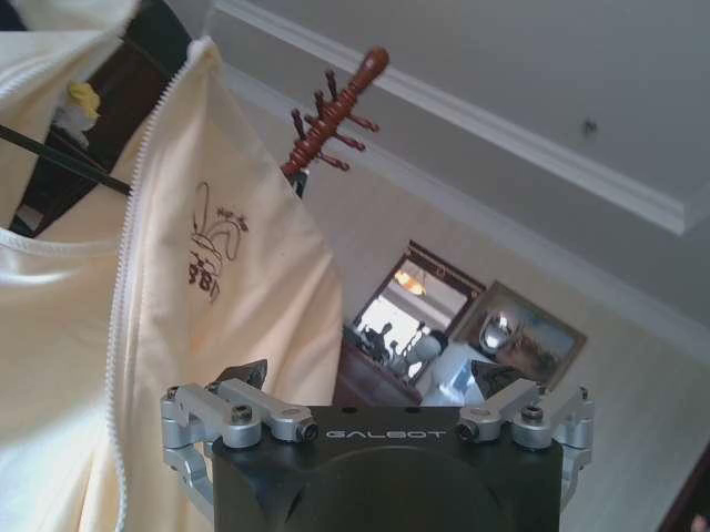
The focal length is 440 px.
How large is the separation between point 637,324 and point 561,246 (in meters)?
0.787

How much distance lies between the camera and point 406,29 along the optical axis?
268.8 centimetres

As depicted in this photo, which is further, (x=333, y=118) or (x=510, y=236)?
(x=510, y=236)

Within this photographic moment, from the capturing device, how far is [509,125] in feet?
9.233

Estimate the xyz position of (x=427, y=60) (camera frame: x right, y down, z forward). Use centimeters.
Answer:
(50.1, -135.4, 280.6)

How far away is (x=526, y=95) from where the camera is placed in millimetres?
2508

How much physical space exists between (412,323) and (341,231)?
42.34 inches

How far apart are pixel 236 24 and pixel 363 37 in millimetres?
1445

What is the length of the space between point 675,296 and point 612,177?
3.629 feet

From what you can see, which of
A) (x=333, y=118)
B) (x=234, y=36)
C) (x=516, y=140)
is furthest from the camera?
(x=234, y=36)

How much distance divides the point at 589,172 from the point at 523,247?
1035 mm

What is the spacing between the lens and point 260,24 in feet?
11.772

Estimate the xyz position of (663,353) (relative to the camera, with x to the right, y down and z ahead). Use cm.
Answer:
(228.7, 61.6, 314.2)

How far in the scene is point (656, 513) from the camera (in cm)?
285.3

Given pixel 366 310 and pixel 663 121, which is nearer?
pixel 663 121

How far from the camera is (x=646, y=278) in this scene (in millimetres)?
3066

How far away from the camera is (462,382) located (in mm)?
1833

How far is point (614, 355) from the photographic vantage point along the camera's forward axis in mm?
3207

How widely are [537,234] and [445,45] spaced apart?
171.7 centimetres

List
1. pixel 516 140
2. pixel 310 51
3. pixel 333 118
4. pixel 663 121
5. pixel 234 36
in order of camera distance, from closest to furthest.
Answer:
pixel 333 118 → pixel 663 121 → pixel 516 140 → pixel 310 51 → pixel 234 36

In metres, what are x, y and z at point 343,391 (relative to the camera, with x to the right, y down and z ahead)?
(-0.049, 0.862, 3.040)

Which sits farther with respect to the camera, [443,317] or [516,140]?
[443,317]

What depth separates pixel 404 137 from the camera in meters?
3.632
